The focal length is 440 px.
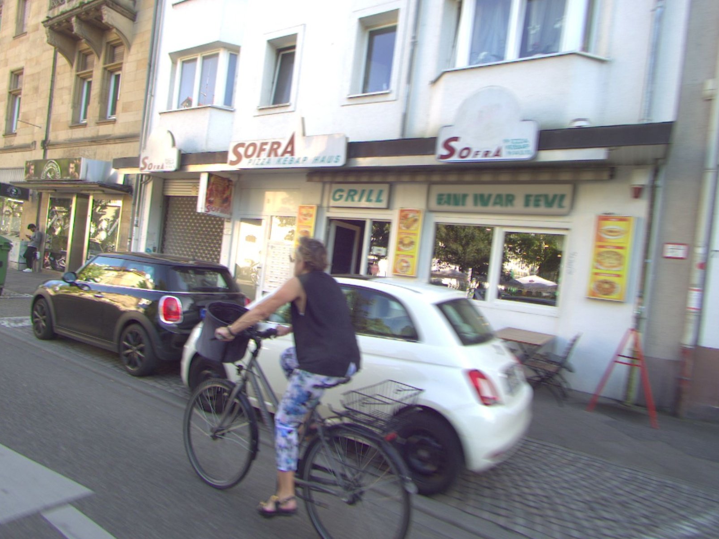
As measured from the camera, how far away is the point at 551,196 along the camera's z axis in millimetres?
7102

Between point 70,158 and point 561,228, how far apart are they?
1341 cm

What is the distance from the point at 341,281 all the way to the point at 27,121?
66.3 ft

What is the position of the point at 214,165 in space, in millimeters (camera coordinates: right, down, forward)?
(-3240, -2214, 9829)

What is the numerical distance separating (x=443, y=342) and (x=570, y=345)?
4.40 meters

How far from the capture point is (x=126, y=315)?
523cm

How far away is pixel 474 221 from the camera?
25.6 feet

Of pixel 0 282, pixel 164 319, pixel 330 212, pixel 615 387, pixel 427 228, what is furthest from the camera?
pixel 0 282

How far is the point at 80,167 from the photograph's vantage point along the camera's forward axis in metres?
12.7

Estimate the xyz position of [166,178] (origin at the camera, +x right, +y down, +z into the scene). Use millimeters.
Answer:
(-5473, -2497, 12491)

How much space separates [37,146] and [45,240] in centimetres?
355

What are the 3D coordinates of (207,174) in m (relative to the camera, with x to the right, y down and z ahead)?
(-3.80, -2.30, 11.04)

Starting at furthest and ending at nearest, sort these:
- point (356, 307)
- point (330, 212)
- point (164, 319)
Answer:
1. point (330, 212)
2. point (164, 319)
3. point (356, 307)

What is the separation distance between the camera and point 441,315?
3441mm

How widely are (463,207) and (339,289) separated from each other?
582 cm

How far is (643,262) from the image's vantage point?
6377mm

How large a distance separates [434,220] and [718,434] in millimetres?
4915

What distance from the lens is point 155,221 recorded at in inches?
504

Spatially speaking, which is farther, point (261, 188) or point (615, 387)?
point (261, 188)

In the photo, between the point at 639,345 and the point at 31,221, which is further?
the point at 31,221

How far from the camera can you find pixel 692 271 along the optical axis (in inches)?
241

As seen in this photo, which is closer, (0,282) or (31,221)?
(0,282)

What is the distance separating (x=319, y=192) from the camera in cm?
953
